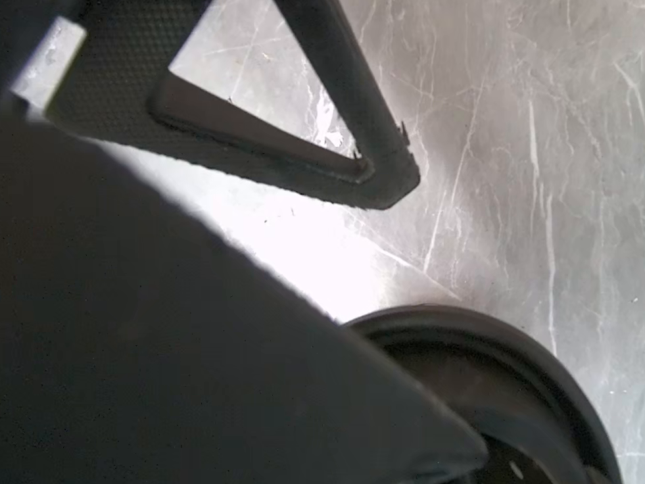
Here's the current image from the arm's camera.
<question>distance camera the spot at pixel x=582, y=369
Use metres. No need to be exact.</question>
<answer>It's about 0.18 metres away.</answer>
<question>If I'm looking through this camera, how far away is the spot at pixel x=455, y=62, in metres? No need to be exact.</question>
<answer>I'd say 0.19 metres.</answer>
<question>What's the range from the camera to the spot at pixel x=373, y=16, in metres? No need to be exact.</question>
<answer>Depth: 0.20 metres.</answer>
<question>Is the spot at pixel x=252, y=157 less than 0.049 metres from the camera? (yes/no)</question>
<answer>No</answer>
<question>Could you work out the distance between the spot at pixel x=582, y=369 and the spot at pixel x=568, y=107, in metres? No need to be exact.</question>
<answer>Best guess: 0.11 metres.</answer>
